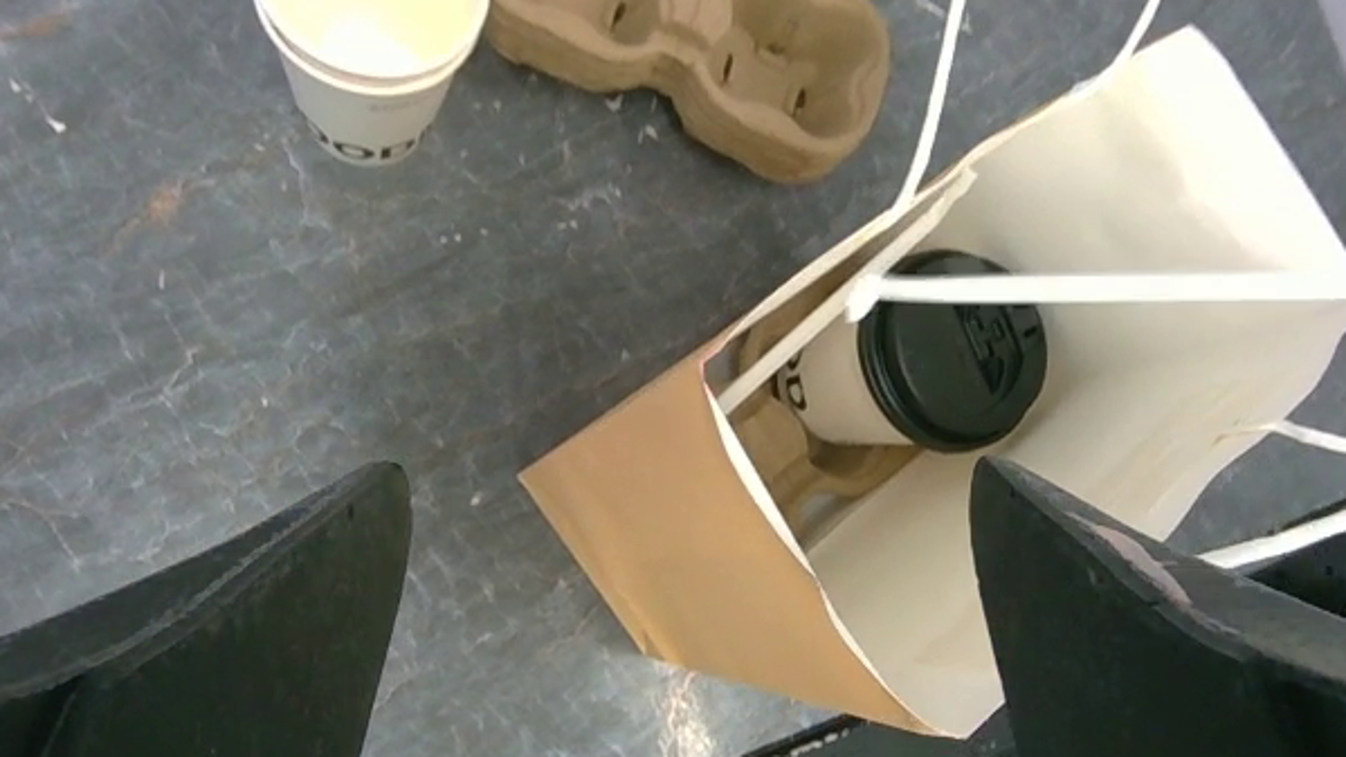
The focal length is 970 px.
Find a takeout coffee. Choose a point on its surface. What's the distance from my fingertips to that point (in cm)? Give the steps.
Where the fingertips would meet: pixel (686, 484), depth ~ 14.9 cm
Takeout coffee: pixel (924, 376), depth ~ 40.7 cm
Ahead = object depth - fingertip depth = 40.7 - 14.9 = 25.8 cm
Right of the fingertips ~ 9.6 cm
Down from the fingertips ~ -1.3 cm
Total distance = sqrt(ahead**2 + right**2 + down**2) = sqrt(25.8**2 + 9.6**2 + (-1.3)**2) = 27.6 cm
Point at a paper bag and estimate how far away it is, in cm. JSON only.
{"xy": [1142, 180], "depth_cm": 35.0}
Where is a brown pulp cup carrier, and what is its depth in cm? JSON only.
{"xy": [632, 10], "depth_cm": 50.3}
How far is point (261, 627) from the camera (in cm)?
9.8
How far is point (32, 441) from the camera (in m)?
0.414
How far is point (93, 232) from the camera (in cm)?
43.8
